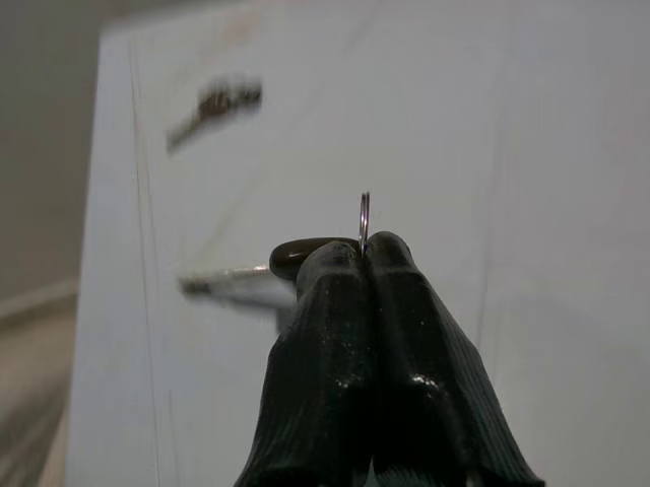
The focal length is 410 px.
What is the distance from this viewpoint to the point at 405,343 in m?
0.06

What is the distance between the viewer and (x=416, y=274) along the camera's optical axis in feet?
0.25

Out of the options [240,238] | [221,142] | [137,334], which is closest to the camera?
[137,334]

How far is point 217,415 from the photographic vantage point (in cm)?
12.2

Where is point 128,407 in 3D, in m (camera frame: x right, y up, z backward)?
(-0.061, -0.053, -0.127)

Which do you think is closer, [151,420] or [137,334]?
[151,420]

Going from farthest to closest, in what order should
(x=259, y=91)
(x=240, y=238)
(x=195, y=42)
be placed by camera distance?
(x=195, y=42), (x=259, y=91), (x=240, y=238)

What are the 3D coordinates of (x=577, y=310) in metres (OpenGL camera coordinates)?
(0.082, -0.024, -0.133)

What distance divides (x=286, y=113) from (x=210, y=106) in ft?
0.19

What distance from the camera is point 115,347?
0.14 m

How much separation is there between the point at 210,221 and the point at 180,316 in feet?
0.17

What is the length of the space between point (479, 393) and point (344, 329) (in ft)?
0.07

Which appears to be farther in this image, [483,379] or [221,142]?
[221,142]

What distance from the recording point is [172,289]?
16.0 centimetres

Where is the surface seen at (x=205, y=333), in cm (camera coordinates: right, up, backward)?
(-4.1, -3.3, -14.3)

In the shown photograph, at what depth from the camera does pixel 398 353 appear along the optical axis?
61 mm

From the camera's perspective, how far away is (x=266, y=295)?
0.492 ft

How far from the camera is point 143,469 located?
11.3 cm

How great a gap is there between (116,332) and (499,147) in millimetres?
188

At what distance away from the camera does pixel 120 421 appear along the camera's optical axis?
0.12m

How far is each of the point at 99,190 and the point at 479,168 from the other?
0.643 ft

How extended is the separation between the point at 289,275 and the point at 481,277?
6.9 cm
